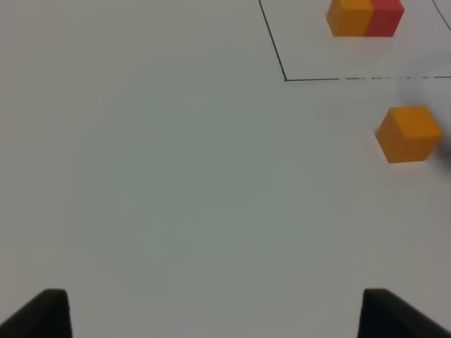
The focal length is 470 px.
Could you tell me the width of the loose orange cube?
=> 2.0 inches
